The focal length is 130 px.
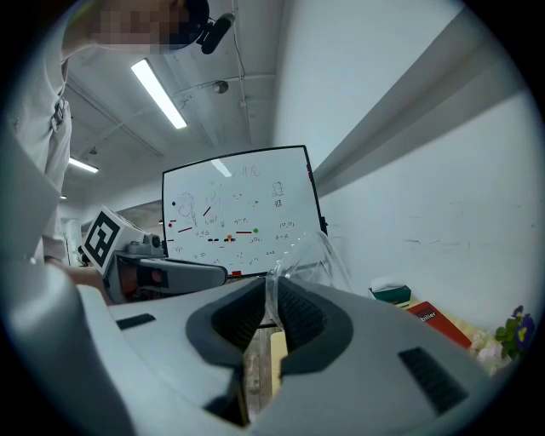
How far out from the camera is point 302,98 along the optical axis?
0.732m

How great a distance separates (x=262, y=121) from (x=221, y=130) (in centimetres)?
89.3

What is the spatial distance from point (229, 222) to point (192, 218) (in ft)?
0.916

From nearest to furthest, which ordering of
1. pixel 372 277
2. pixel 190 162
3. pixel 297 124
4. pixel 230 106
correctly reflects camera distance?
pixel 372 277 → pixel 297 124 → pixel 230 106 → pixel 190 162

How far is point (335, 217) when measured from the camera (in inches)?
37.59

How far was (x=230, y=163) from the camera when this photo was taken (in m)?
0.861

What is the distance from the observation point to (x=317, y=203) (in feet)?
2.791

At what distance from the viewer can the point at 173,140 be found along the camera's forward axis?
7.014 ft

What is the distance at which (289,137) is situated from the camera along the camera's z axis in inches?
48.20

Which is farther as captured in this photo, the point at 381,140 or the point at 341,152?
the point at 341,152

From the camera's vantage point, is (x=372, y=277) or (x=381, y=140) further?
(x=372, y=277)

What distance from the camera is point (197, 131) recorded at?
214.6 centimetres

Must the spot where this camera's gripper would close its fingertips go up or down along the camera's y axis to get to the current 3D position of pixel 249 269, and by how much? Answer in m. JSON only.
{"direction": "down", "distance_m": 0.303}

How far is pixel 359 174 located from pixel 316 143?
0.331 meters

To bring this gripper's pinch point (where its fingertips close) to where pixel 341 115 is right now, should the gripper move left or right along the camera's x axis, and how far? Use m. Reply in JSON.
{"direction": "right", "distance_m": 0.314}

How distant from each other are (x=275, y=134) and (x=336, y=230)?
1801 millimetres

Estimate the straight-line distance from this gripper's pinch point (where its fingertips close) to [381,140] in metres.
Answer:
0.695

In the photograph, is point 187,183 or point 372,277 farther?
point 187,183

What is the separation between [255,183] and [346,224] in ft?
2.273

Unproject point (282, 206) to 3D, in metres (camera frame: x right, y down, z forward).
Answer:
(0.067, -0.062, 0.844)

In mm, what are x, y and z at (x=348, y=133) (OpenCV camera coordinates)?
(321, -347, 435)

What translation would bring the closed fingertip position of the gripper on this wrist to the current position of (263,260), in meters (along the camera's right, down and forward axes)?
(-0.050, 0.238, 0.704)

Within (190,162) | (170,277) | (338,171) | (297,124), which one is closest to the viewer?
(170,277)

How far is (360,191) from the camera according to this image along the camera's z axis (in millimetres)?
631

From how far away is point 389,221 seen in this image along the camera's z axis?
463mm

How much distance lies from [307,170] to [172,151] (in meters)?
3.399

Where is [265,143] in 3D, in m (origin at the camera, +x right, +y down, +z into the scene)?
(-0.158, -1.652, 2.690)
